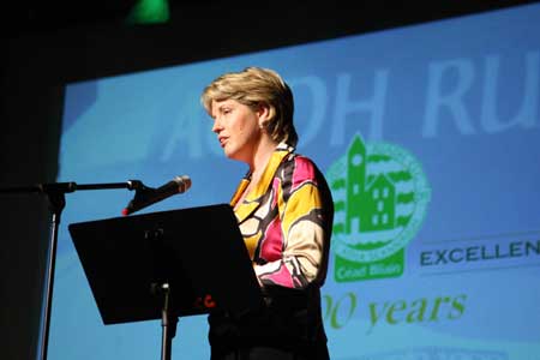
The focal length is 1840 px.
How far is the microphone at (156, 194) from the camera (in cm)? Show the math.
Edge pixels: (121, 211), (192, 182)
True size parallel to the image plane ≈ 20.1 cm
Apparent size = √((192 − 121)² + (211 − 182)²) = 77 px
Depth = focal length × true size / apparent size = 1840 × 20.1 / 77 = 480.3 cm
